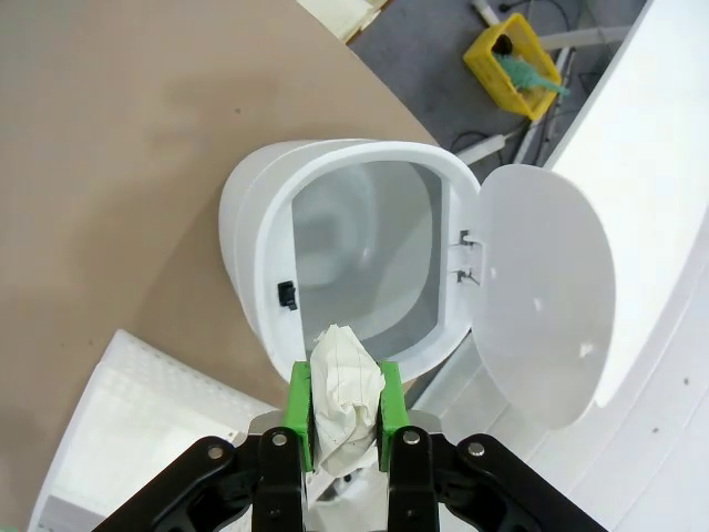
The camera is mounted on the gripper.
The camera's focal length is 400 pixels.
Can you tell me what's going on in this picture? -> A gripper with green-tipped jaws is holding a crumpled white tissue or cloth near the opening of a white container whose lid is open.
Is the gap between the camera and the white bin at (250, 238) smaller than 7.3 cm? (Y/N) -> N
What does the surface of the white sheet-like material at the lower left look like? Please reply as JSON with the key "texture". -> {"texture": "dimpled"}
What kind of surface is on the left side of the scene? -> It's a plain, smooth tan or light brown surface.
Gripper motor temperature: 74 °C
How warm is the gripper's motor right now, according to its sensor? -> The gripper motor is reading 74 °C.
